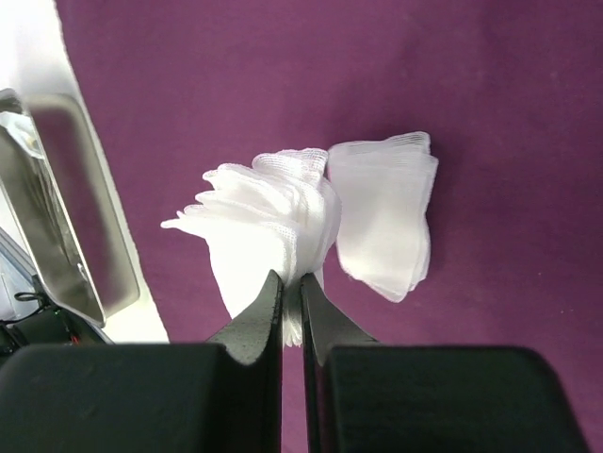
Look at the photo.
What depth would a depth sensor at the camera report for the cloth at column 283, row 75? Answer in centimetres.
18.9
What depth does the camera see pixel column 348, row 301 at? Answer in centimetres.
21.9
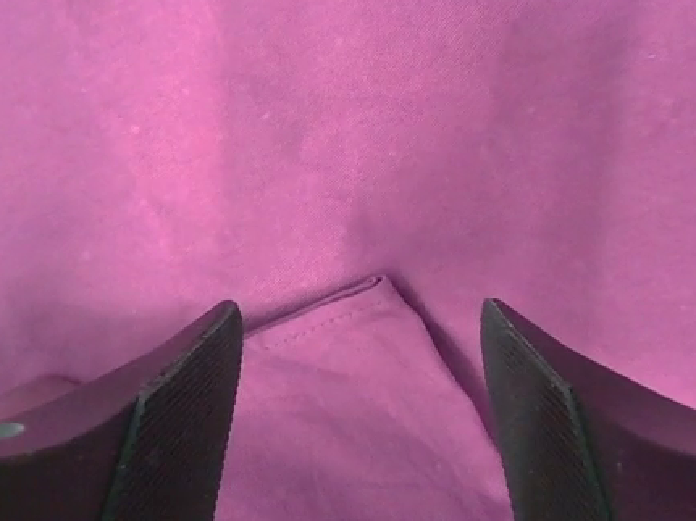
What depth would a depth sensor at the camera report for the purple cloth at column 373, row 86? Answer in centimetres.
17.7
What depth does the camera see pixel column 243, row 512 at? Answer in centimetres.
23.7
